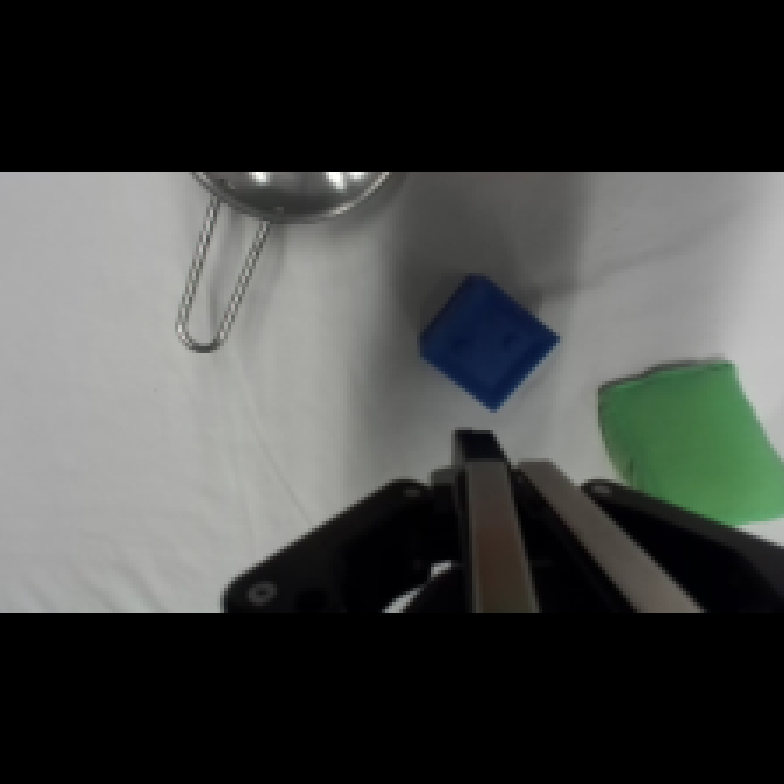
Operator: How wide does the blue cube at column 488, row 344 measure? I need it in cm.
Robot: 6
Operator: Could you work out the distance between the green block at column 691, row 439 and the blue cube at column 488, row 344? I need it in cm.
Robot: 14
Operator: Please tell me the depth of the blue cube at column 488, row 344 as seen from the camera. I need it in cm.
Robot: 23
